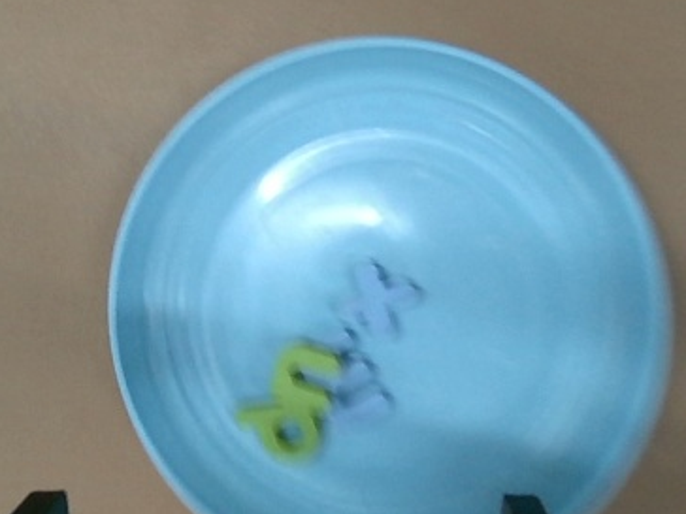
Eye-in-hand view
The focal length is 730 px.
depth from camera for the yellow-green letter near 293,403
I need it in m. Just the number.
0.284
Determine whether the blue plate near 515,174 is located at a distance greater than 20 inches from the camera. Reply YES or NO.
NO.
